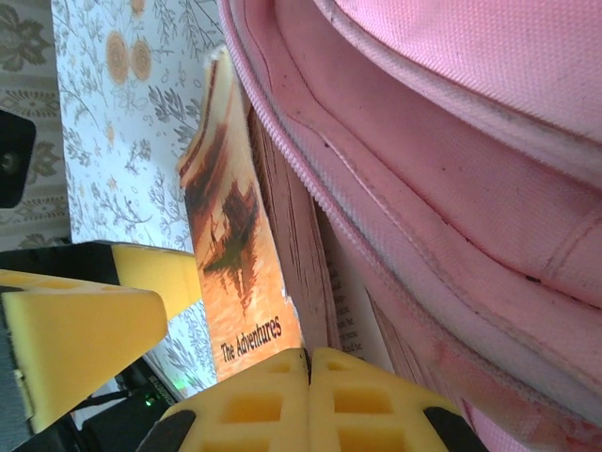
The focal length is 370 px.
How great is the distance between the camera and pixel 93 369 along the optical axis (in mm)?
96

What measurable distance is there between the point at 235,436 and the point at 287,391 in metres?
0.014

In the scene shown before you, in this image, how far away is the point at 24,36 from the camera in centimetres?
41.7

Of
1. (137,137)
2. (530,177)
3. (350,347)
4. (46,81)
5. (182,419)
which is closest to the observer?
(182,419)

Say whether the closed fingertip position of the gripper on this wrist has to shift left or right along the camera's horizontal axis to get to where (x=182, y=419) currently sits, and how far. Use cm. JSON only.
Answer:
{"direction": "left", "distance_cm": 2.1}

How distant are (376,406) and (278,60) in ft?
0.313

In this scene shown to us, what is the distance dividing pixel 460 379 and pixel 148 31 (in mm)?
279

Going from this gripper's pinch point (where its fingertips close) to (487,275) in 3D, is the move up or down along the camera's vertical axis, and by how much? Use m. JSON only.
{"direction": "up", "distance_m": 0.024}

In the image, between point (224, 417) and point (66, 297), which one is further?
point (66, 297)

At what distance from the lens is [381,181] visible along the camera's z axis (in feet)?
0.314

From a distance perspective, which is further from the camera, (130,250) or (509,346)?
(130,250)

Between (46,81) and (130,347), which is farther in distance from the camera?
(46,81)

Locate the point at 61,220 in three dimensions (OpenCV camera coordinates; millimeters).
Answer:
(-351, -7, 527)

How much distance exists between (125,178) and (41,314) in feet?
0.857

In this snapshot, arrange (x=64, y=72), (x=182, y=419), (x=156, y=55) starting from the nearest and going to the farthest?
(x=182, y=419) < (x=156, y=55) < (x=64, y=72)

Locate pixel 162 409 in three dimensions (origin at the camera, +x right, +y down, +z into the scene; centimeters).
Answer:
(-13.6, 17.6, 35.0)

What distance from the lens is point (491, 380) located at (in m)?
0.083

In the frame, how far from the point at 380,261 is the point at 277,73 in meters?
0.062

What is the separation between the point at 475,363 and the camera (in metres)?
0.084

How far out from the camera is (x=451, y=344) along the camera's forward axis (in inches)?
3.39

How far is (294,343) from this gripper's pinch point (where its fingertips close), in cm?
1.0

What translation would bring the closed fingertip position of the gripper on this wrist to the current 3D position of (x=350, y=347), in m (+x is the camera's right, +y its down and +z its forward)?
(0.013, 0.001, 0.017)

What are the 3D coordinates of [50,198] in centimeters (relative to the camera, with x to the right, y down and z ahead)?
(-35.2, -3.8, 50.4)

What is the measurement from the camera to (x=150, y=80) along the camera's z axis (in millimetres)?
263

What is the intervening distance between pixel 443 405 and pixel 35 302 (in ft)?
0.306

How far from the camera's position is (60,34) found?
357 mm

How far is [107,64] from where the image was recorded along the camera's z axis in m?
0.303
